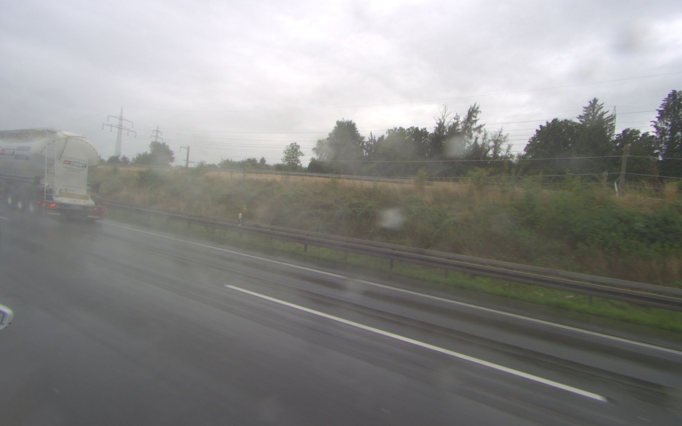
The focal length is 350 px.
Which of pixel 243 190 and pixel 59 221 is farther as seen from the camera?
pixel 243 190

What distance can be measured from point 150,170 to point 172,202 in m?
8.51

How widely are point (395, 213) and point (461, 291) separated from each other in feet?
25.6

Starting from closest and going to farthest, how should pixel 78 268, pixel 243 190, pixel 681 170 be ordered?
1. pixel 78 268
2. pixel 243 190
3. pixel 681 170

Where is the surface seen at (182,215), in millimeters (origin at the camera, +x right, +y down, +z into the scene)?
(-10890, -443, 23882)

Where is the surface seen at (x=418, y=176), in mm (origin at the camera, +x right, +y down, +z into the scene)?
(4566, -2640, 21072)

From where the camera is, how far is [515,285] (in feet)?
34.6

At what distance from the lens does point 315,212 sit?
20.0 metres

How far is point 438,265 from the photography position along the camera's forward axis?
11.7 meters

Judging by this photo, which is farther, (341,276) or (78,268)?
(78,268)

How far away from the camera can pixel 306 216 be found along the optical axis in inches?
783

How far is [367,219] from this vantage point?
1863 cm

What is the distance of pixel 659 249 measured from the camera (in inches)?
465

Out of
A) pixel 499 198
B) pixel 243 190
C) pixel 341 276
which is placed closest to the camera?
pixel 341 276

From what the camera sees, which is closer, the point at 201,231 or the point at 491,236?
the point at 491,236

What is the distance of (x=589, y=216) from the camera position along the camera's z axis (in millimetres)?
13729

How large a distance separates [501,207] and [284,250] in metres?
11.0

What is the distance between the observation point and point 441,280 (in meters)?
11.3

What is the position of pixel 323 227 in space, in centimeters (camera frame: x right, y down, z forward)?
(-99, 22, 1812)

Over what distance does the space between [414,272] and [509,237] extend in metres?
5.51

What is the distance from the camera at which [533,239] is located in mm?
14719

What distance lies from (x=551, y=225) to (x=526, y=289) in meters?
5.36

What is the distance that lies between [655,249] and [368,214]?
453 inches
